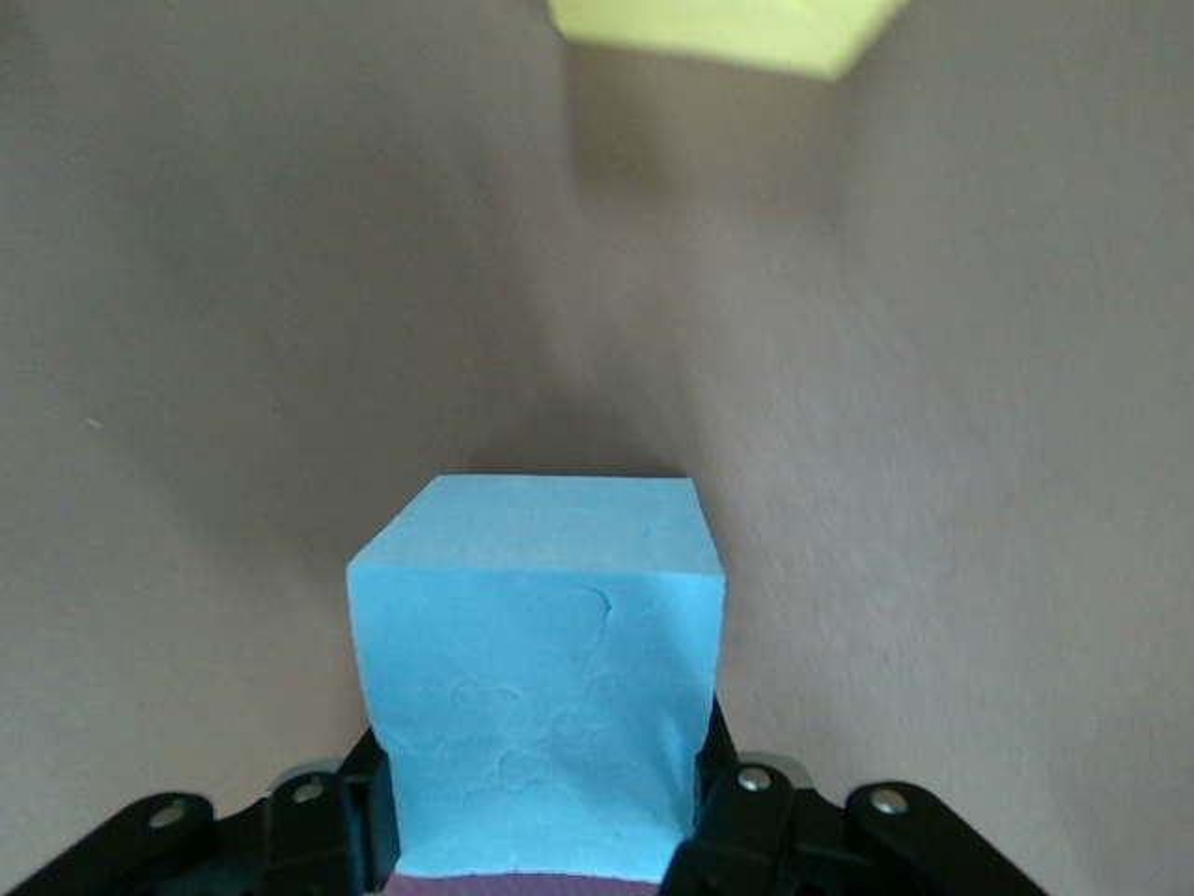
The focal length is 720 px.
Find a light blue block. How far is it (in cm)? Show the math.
Pixel: (536, 615)
Edges: (361, 674), (713, 680)
Apparent span = √((713 − 361)² + (680 − 674)²) = 352 px
Physical span ≈ 5.8 cm
Depth = focal length × physical span / apparent span = 720 × 5.8 / 352 = 11.9 cm
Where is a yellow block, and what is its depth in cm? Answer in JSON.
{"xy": [818, 38], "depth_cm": 13.8}
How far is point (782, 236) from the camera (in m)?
0.168
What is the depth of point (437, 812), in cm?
12.5
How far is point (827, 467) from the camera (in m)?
0.177
